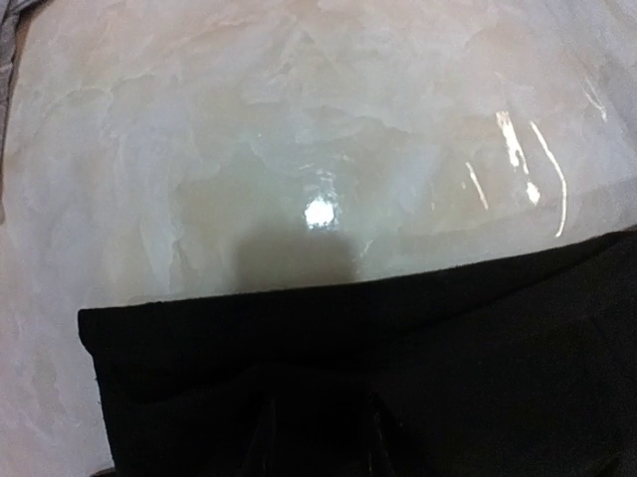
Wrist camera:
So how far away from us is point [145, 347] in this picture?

about 91 mm

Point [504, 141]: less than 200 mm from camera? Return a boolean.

true

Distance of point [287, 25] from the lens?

about 104 mm

